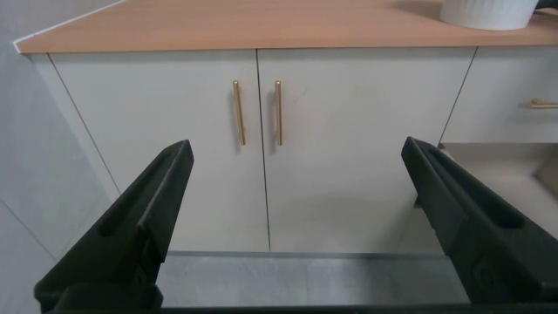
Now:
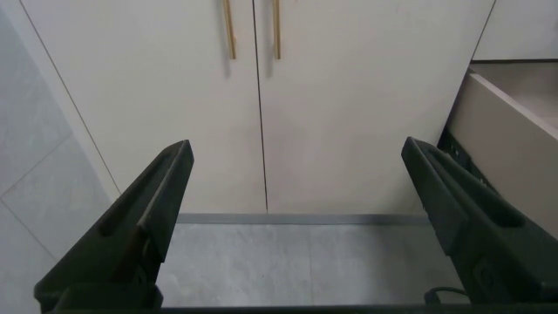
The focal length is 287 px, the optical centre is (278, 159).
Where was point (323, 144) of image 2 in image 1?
[318, 201]
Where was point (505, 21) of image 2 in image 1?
[465, 118]
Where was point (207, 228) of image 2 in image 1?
[216, 259]
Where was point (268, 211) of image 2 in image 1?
[270, 249]
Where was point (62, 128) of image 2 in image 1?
[97, 189]
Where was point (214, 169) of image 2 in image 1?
[224, 218]
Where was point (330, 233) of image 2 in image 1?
[325, 266]
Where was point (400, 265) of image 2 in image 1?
[386, 297]
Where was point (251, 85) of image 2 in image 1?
[257, 159]
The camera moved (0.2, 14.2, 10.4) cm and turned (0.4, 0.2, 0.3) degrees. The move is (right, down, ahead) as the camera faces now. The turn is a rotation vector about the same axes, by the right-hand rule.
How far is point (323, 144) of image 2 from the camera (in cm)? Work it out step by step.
Same point in image 1: (318, 201)
Lens distortion: small
With the camera's turn undone = (318, 201) rotated by (-0.4, -0.2, -0.3) degrees = (317, 203)
Shift in y = 203 − 144 = 59 px
Pixels from centre = 203 − 159 = 44 px
Depth = (focal length × move down − pixels from centre × move ahead) / shift = (287 × 14.2 − 44 × 10.4) / 59 = (4075.4 − 457.6) / 59 = 3617.8 / 59 = 61.3 cm
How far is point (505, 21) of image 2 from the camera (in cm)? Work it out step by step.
Same point in image 1: (465, 118)
Lens distortion: small
With the camera's turn undone = (465, 118) rotated by (-0.4, -0.2, -0.3) degrees = (463, 119)
Shift in y = 119 − 21 = 98 px
Pixels from centre = 119 − 159 = -40 px
Depth = (focal length × move down − pixels from centre × move ahead) / shift = (287 × 14.2 − (-40) × 10.4) / 98 = (4075.4 − (-416)) / 98 = 4491.4 / 98 = 45.8 cm
